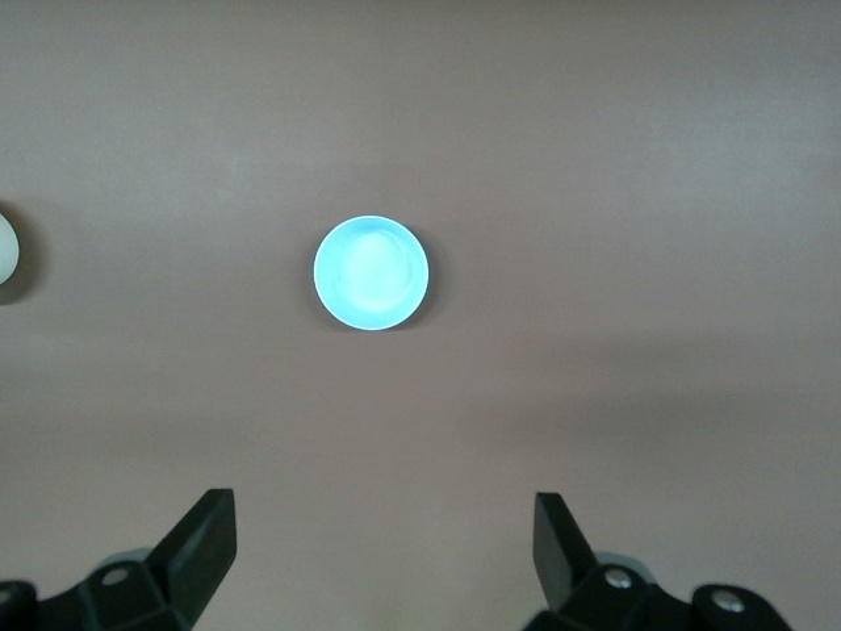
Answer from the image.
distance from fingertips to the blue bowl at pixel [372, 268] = 16.7 in
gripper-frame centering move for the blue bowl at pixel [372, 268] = 1.7 in left, 2.6 in up
